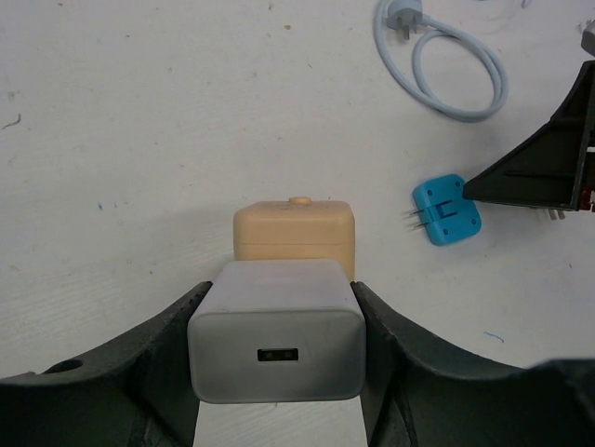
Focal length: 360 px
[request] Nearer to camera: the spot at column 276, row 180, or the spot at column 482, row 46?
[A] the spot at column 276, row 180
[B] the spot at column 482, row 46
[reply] [A] the spot at column 276, row 180
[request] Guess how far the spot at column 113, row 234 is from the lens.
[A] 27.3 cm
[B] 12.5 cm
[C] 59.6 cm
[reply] [A] 27.3 cm
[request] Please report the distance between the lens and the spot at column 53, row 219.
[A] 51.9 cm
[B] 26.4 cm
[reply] [B] 26.4 cm
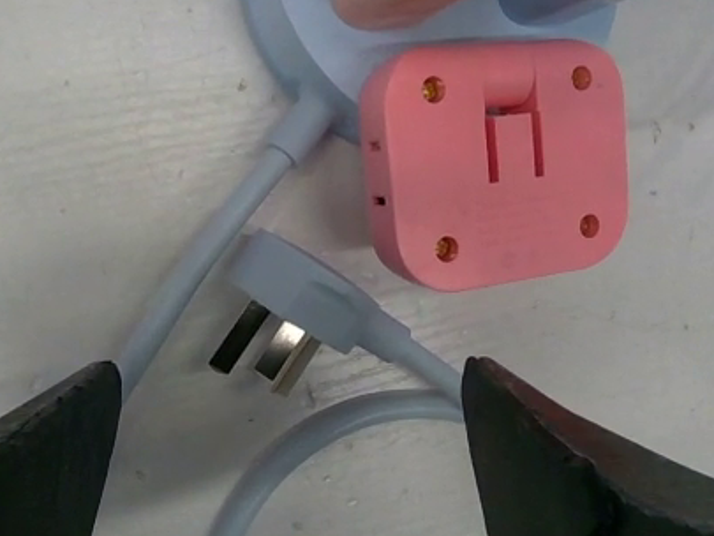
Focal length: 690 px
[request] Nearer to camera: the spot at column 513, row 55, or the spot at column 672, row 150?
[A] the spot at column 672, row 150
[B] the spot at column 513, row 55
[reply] [B] the spot at column 513, row 55
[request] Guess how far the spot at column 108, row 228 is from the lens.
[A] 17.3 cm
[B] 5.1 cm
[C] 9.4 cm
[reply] [A] 17.3 cm
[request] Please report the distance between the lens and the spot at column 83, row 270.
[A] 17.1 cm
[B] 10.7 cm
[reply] [A] 17.1 cm
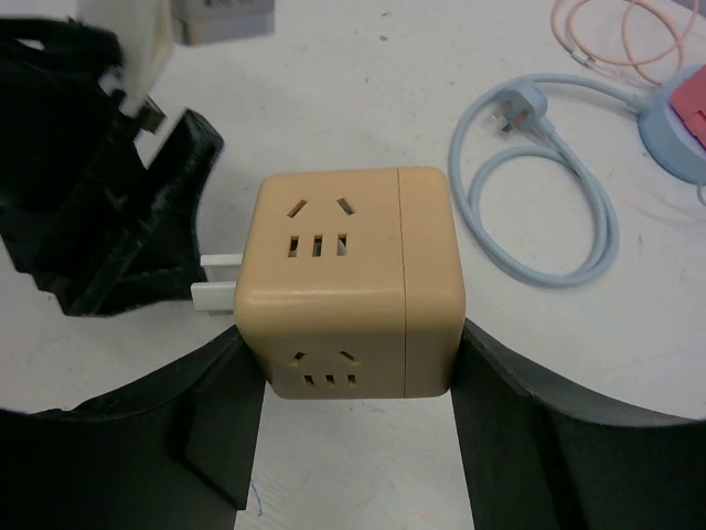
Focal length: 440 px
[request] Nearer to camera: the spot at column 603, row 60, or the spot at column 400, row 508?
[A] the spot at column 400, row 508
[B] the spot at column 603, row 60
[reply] [A] the spot at column 400, row 508
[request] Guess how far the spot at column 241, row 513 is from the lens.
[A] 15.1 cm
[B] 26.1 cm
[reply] [B] 26.1 cm
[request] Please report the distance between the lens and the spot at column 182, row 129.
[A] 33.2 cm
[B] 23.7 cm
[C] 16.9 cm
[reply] [C] 16.9 cm
